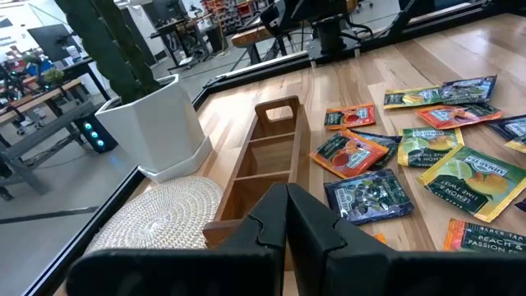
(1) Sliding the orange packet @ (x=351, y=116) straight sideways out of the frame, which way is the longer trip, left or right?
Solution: left
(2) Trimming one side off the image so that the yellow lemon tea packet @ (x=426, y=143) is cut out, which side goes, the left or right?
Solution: right
